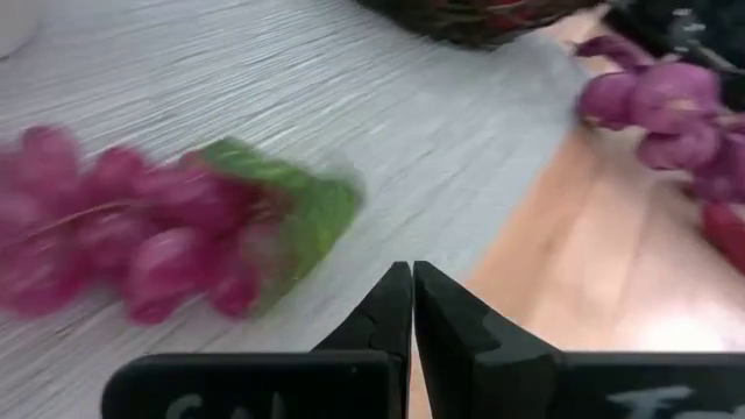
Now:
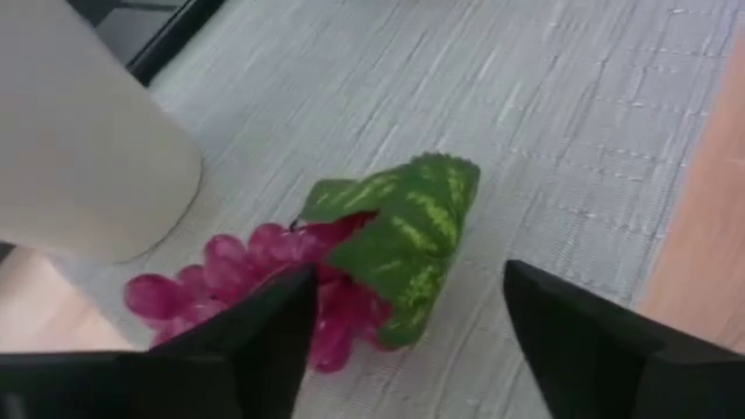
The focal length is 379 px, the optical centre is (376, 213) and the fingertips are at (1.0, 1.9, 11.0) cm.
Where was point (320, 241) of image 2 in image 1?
[212, 192]
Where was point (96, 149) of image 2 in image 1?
out of view
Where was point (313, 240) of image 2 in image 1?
[205, 187]
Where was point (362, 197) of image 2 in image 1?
[274, 174]
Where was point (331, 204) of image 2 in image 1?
[240, 163]
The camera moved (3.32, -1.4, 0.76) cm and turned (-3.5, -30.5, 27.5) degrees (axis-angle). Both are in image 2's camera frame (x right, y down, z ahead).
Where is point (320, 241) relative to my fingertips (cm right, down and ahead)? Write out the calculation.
In image 1: (212, 192)
Lens distortion: small
Without the rotation = (212, 192) rotated by (3.5, 30.5, -27.5) degrees = (419, 198)
Shift in x = 419 - 320 = 99 px
Pixels from centre = 419 - 376 = 43 px
Depth = (focal length * move right - pixels from centre * move ahead) / shift = (379 * 3.32 - 43 * 0.76) / 99 = (1258.28 - 32.68) / 99 = 1225.6 / 99 = 12.4 cm
Right of the camera = (x - centre x) * depth / focal length = (320 - 376) * 12.4 / 379 = -1.8 cm
Down from the camera = (y - centre y) * depth / focal length = (241 - 213) * 12.4 / 379 = 0.9 cm
From the fingertips = (right, down, depth) - fingertips = (-1.8, 0.9, 12.4) - (1.0, 1.9, 11.0) = (-2.8, -1.0, 1.4) cm
Between the fingers? no
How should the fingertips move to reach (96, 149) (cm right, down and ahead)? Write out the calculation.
In image 1: out of view, so can't triangulate
Depth ~ 16.9 cm
Right of the camera ~ -12.7 cm
Down from the camera ~ -2.9 cm
From the fingertips = (right, down, depth) - fingertips = (-12.7, -2.9, 16.9) - (1.0, 1.9, 11.0) = (-13.7, -4.8, 5.9) cm
Between the fingers? no
